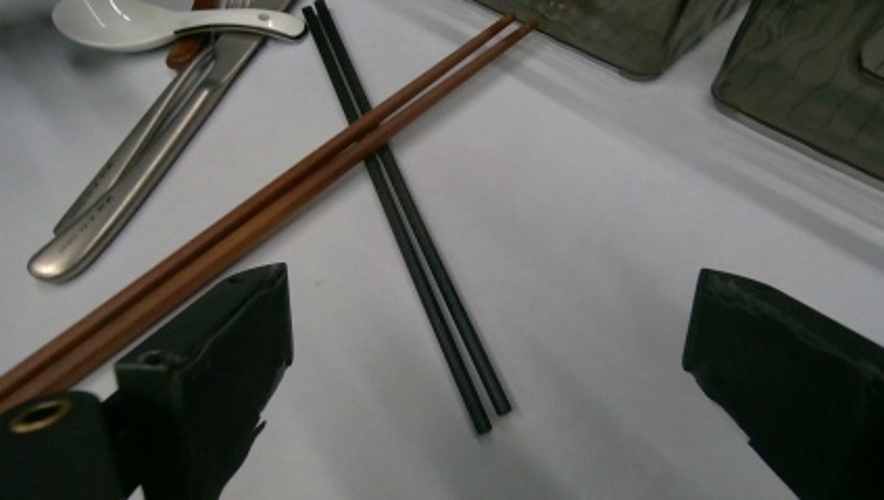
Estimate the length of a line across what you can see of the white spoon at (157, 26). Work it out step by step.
Real span ≈ 13.1 cm
Edge pixels: (57, 26), (305, 26)
Span in pixels = 305 - 57 = 248 px
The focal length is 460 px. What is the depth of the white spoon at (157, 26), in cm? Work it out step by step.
Depth = focal length * real span / span in pixels = 460 * 13.1 / 248 = 24.3 cm
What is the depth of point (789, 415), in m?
0.07
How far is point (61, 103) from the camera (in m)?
0.24
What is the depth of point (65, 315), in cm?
16.5
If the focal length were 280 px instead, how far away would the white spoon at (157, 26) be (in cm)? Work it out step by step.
Depth = focal length * real span / span in pixels = 280 * 13.1 / 248 = 14.8 cm
